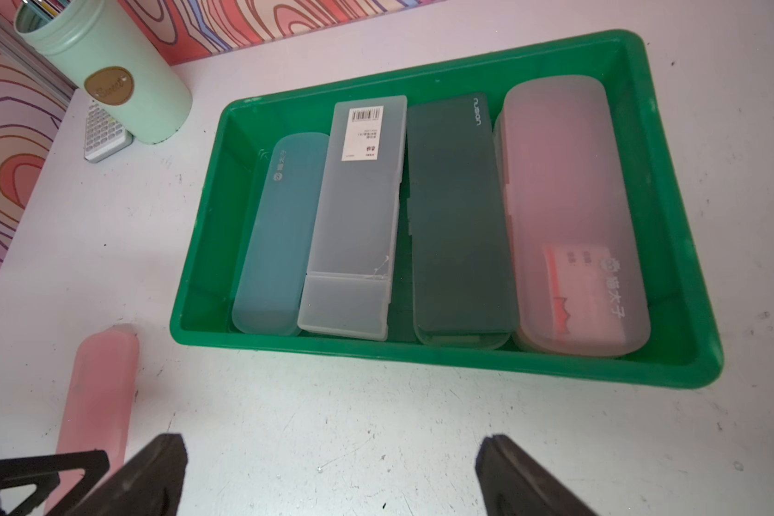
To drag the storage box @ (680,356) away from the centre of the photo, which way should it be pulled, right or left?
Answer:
right
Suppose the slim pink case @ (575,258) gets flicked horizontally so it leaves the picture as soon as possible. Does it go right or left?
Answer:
right
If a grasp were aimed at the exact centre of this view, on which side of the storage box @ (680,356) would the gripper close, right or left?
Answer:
left
